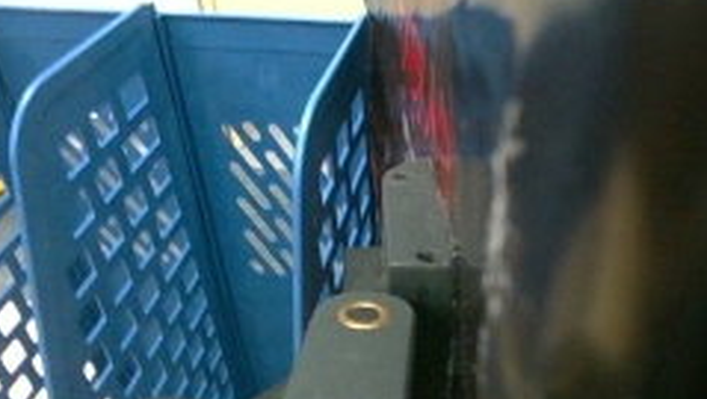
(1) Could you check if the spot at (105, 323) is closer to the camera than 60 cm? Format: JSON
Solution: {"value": true}
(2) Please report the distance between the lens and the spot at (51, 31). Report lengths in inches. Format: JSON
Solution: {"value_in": 10.1}
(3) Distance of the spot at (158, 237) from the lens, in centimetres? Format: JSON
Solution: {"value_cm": 26.1}
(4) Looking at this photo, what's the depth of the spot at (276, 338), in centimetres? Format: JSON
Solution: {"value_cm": 34.3}
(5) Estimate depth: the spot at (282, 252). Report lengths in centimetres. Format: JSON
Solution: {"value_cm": 30.6}
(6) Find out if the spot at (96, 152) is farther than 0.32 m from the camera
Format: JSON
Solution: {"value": false}
